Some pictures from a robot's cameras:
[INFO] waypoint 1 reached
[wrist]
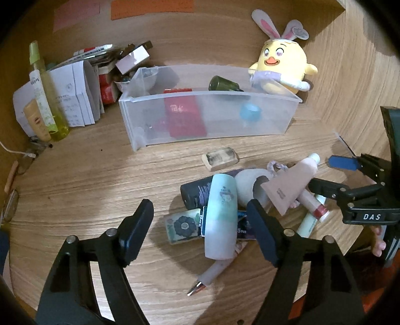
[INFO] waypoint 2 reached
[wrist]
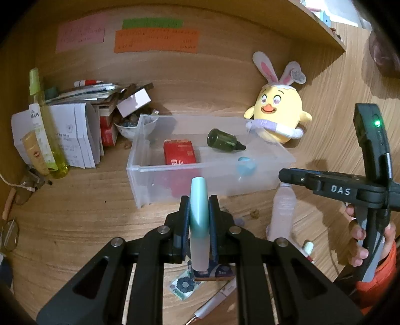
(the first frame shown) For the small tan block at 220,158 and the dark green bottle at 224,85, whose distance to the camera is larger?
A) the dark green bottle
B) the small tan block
A)
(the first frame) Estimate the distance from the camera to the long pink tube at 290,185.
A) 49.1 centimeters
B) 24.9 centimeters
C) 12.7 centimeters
C)
